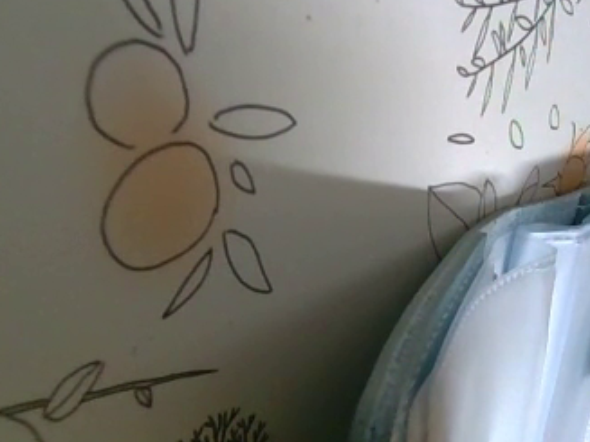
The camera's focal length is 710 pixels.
Prompt: From the camera's viewpoint, is the spot at pixel (569, 307) closer in than the spot at pixel (161, 271)?
Response: Nope

Prompt: how far away is the spot at pixel (493, 415) from the camera in this shot
Tell me briefly.
Response: 114 millimeters, roughly.

Prompt: Is the spot at pixel (134, 352) nearer the camera than the spot at pixel (433, 437) is?
Response: Yep

Prompt: Using depth, how far is the spot at pixel (451, 174) from the spot at pixel (134, 352)? Tell me briefly.
Response: Roughly 56 millimeters.

Prompt: Depth to the spot at pixel (451, 174), please. Tell me briefly.
Response: 102 millimeters, roughly.

Prompt: Give me the depth of the spot at pixel (370, 323). Tell me briefly.
Response: Around 96 millimeters.

